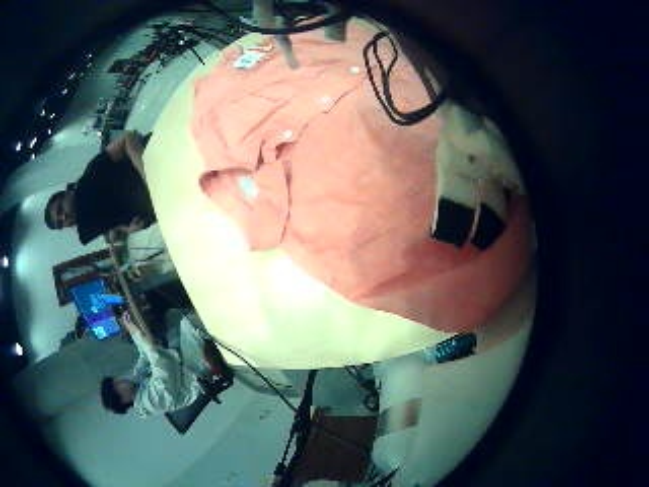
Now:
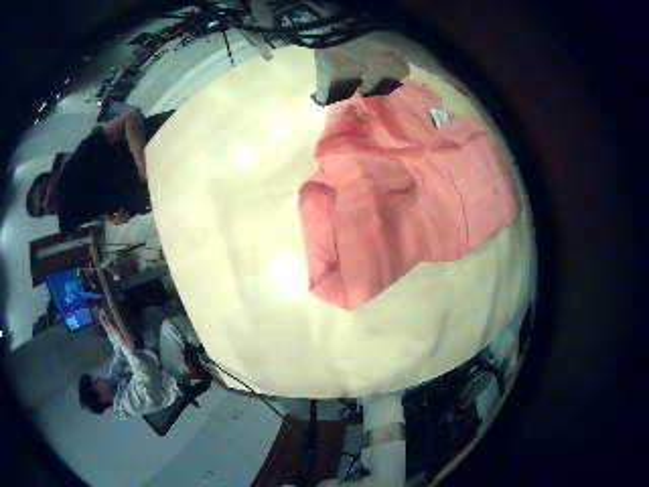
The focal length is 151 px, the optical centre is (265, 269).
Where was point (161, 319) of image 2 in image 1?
[180, 317]
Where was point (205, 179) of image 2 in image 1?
[183, 161]
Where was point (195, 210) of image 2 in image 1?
[179, 186]
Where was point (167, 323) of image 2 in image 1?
[186, 320]
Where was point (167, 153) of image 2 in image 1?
[158, 154]
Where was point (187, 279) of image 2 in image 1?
[180, 249]
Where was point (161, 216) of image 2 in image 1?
[158, 203]
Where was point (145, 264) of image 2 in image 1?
[166, 268]
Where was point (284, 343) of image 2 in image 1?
[263, 292]
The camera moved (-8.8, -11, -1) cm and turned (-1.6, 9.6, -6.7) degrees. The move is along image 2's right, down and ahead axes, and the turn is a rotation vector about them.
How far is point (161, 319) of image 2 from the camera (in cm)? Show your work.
Same point in image 1: (180, 317)
Lens distortion: too large to triangulate
Depth: about 103.9 cm
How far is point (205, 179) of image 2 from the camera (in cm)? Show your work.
Same point in image 1: (183, 161)
Lens distortion: too large to triangulate
Depth: about 23.8 cm
